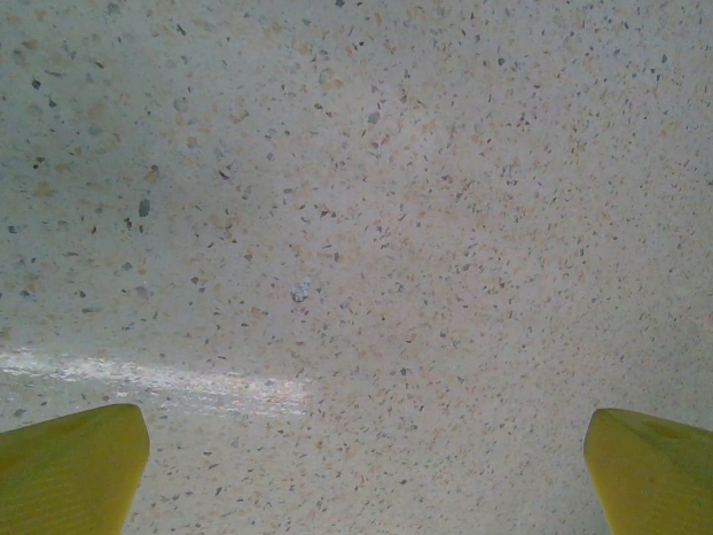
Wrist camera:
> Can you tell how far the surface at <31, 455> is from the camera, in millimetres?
The depth is 69mm.
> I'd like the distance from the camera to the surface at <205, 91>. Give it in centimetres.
13.6cm.
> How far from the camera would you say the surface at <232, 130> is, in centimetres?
I'd say 14.3cm.
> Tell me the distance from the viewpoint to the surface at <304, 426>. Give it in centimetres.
Looks like 19.9cm.
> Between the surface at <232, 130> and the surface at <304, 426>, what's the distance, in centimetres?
About 12.9cm apart.
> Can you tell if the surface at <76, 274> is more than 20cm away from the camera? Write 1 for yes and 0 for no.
0
